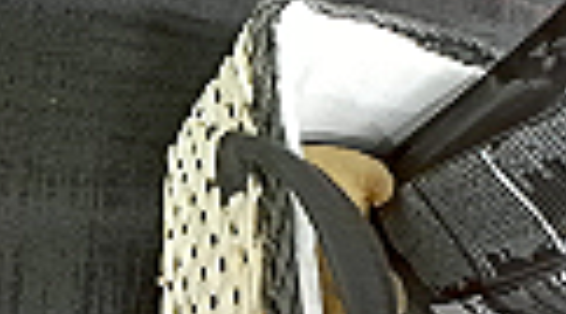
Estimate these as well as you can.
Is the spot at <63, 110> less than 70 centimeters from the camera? Yes
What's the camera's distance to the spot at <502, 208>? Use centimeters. About 24.9 centimeters.
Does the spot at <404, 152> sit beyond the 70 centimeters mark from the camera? No
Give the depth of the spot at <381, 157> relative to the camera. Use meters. Estimated at 0.303 meters.
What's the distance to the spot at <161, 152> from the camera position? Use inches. Approximately 14.9 inches.
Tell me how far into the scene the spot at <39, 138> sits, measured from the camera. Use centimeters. Approximately 33.2 centimeters.
